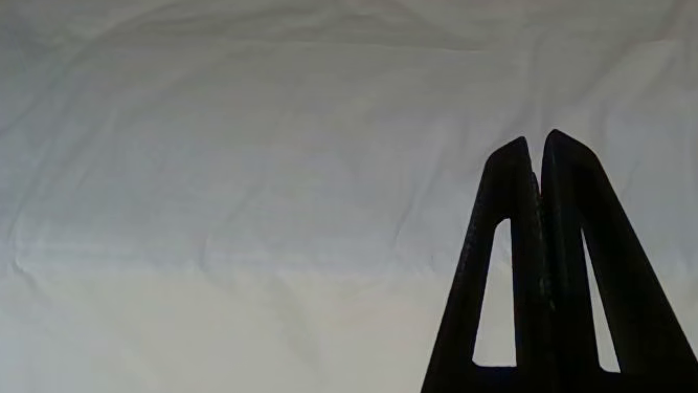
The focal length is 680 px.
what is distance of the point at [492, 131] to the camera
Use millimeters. 366mm.
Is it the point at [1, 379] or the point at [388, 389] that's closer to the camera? The point at [388, 389].
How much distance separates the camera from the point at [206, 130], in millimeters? 411mm.
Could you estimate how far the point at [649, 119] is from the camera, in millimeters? 351mm.
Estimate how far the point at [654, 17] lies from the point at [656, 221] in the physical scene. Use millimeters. 166mm.
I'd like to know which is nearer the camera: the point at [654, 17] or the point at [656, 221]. The point at [656, 221].
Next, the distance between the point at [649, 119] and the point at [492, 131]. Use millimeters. 87mm.
